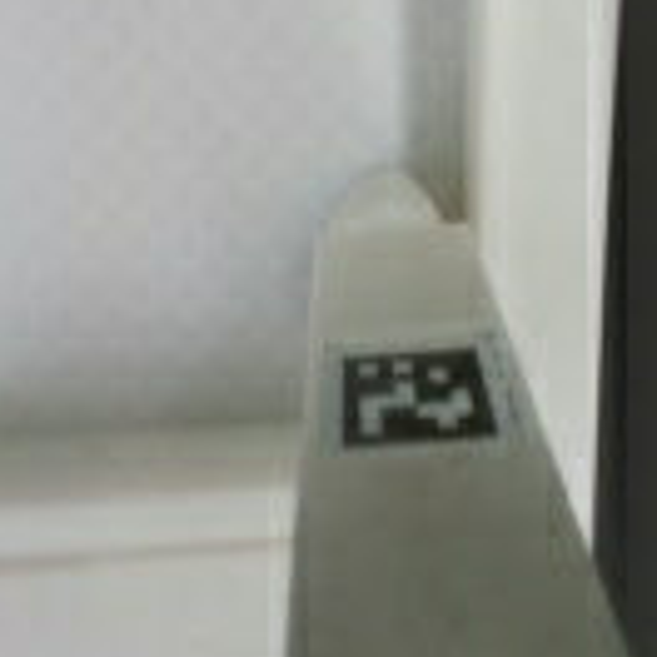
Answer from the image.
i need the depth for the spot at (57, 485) 18.8 cm
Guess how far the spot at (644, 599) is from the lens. 20.9 cm
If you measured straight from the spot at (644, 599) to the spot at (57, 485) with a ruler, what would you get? 15.2 cm
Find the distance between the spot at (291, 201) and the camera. 19.1 cm
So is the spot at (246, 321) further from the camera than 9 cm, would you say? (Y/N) Y
